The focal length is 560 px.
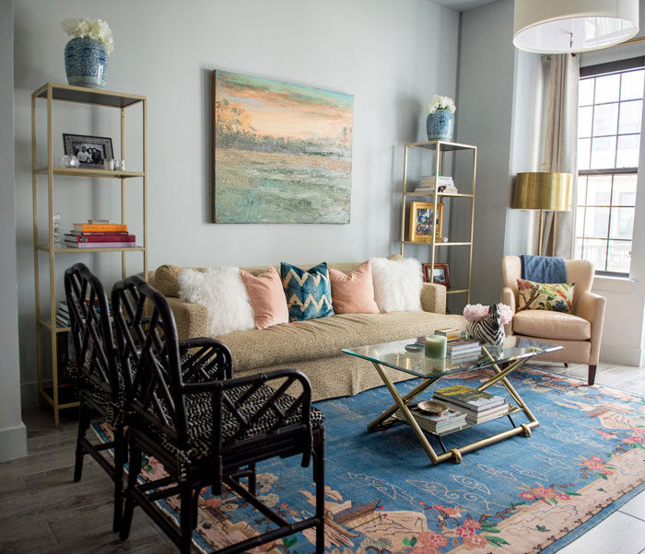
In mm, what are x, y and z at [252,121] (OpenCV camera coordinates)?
(-528, -1171, 4203)

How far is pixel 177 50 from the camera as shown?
384cm

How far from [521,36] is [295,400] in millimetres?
2314

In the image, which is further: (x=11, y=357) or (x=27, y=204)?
(x=27, y=204)

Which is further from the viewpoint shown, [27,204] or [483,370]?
[483,370]

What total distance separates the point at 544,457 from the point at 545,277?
2.37 metres

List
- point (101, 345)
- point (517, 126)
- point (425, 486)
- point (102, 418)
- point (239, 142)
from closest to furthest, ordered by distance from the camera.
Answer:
point (101, 345) < point (425, 486) < point (102, 418) < point (239, 142) < point (517, 126)

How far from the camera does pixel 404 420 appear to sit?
2.98 metres

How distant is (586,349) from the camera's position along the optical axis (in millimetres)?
4184

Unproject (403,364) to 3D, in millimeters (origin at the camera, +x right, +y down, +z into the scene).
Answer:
(405, 442, 2814)

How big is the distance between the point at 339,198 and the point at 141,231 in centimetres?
173

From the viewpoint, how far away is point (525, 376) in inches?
171

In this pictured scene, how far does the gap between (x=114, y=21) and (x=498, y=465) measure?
3.45 m

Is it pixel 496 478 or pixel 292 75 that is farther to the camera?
pixel 292 75

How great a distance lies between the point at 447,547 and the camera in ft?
6.79

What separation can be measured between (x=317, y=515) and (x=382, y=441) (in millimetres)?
1108

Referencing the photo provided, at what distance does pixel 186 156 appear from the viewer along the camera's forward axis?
3959 mm

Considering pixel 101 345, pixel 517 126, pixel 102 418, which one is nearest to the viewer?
pixel 101 345

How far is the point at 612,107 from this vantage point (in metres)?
5.20

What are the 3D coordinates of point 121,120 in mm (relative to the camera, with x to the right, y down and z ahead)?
(-1281, -1000, 3568)

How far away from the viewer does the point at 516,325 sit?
4414mm

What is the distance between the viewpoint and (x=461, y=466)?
108 inches

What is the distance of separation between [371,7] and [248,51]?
1376 millimetres
